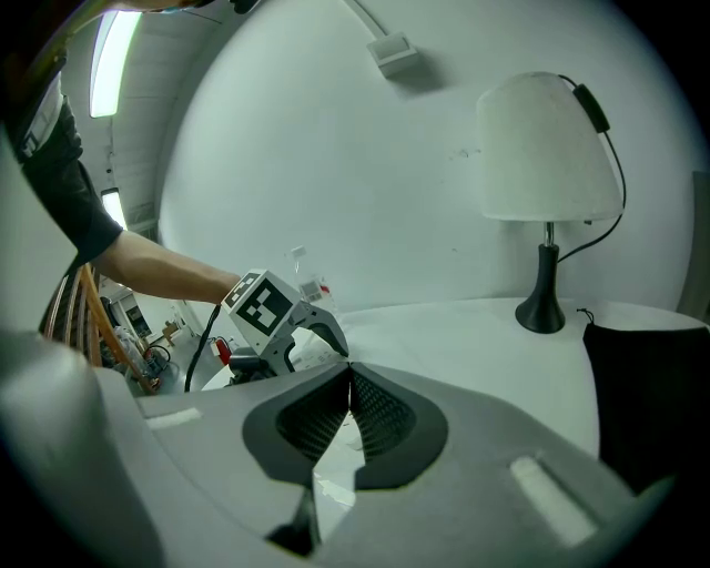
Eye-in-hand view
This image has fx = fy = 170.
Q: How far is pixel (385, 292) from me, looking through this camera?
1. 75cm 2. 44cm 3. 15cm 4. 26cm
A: 2
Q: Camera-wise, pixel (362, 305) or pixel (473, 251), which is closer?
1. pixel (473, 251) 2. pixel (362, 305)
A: 1
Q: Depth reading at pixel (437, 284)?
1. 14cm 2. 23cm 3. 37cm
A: 3
